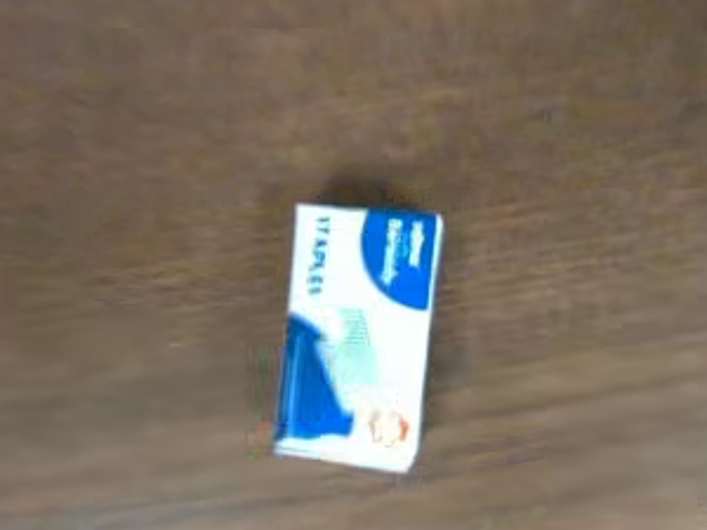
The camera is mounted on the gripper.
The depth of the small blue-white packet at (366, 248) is 6.3 in.
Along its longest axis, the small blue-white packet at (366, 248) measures 2.1 in.
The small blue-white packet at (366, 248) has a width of 1.2 in.
